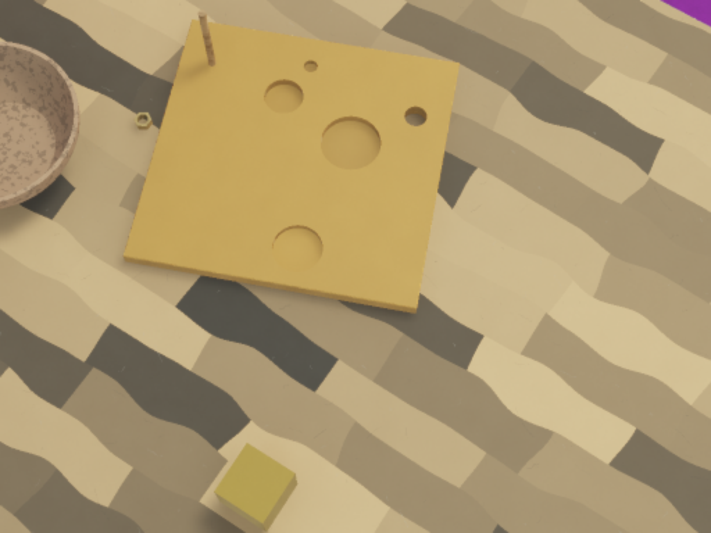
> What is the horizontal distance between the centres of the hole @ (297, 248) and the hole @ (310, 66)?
Approximately 12.5 cm.
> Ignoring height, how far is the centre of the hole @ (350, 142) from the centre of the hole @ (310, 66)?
Approximately 6.0 cm.
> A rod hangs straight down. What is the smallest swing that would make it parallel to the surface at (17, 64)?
Approximately 25 deg.
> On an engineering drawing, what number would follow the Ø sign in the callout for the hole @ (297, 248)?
Approximately 3.0 cm.
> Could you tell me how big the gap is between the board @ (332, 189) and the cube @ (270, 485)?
Approximately 9.9 cm.
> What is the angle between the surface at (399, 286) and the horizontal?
Approximately 0 deg.
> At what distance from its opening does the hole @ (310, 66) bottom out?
Approximately 0.4 cm.
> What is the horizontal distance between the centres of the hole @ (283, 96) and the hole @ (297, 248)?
Approximately 10.4 cm.
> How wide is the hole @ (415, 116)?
Approximately 1.4 cm.
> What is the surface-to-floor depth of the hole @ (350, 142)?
Approximately 0.6 cm.
